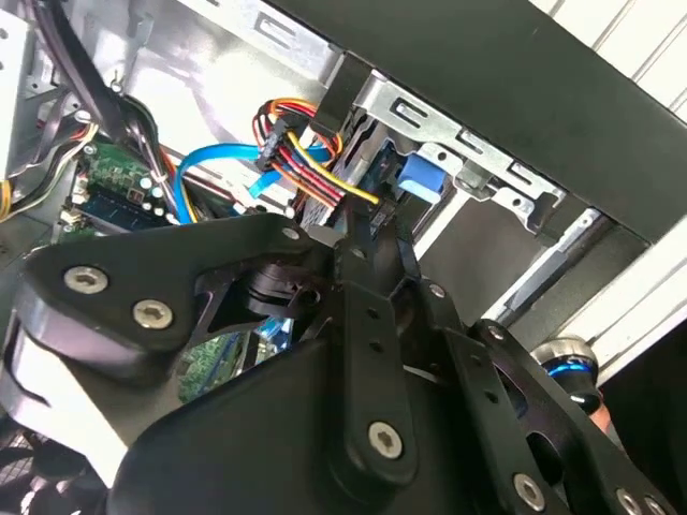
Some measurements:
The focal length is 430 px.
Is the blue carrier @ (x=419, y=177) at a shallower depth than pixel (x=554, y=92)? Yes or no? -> No
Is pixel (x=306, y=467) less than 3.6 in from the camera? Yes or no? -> Yes
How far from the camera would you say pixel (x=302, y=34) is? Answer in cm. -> Approximately 12.1 cm
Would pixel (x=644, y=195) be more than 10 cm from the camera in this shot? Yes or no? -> Yes
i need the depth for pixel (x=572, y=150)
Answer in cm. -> Approximately 13.6 cm
